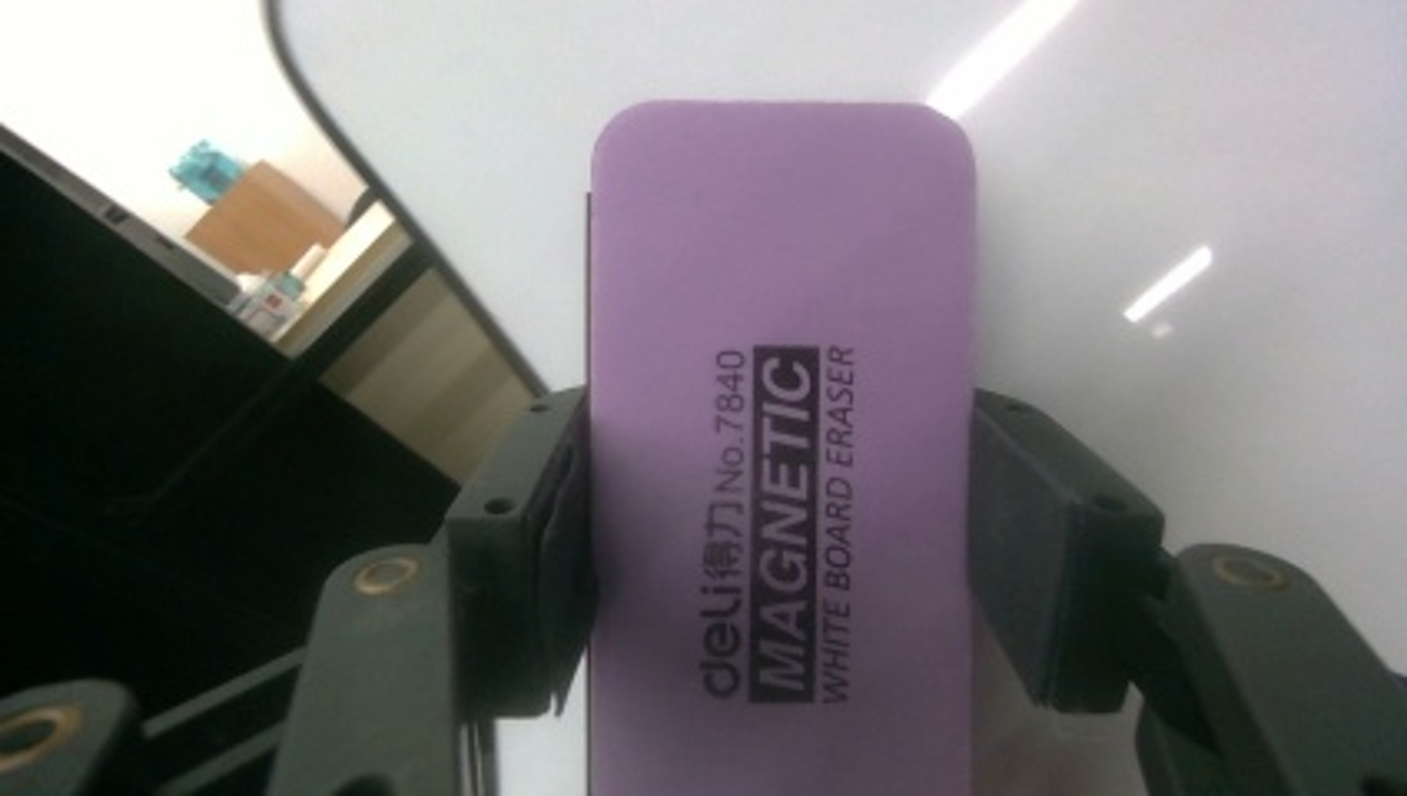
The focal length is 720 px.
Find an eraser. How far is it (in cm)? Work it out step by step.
Pixel: (784, 213)
Endpoints: (597, 448), (968, 450)
Size in the image = √((968 − 597)² + (450 − 448)²) = 371 px
Real size ≈ 4.7 cm
Distance = focal length × real size ÷ size in the image = 720 × 4.7 ÷ 371 = 9.1 cm
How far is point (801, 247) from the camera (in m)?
0.090
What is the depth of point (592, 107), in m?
0.131
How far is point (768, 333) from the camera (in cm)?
9.1
